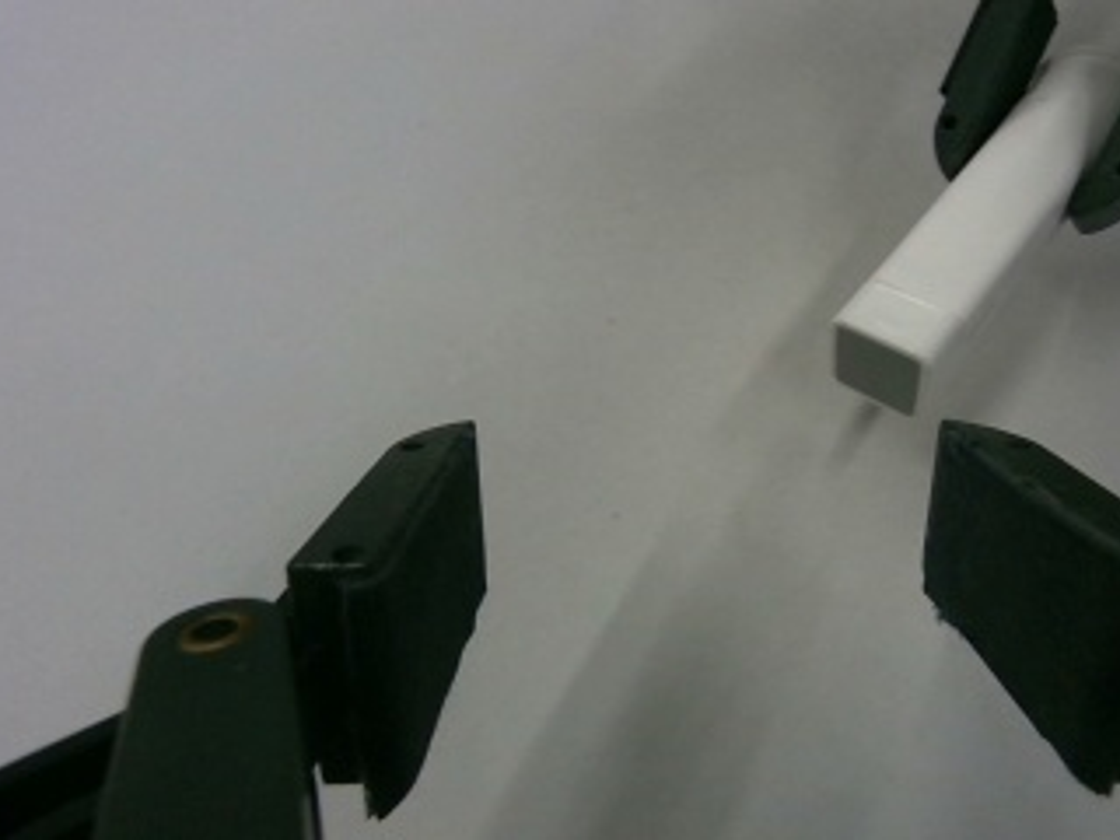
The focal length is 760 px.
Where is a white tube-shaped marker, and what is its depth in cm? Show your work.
Pixel: (995, 215)
Opposite edges: (946, 190), (1023, 251)
Size in the image = √((1023 - 946)² + (251 - 190)²) = 98 px
Actual size ≈ 1.9 cm
Distance = focal length × actual size / size in the image = 760 × 1.9 / 98 = 14.7 cm
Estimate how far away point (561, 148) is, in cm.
23.1
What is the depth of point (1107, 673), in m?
0.070
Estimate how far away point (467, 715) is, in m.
0.133
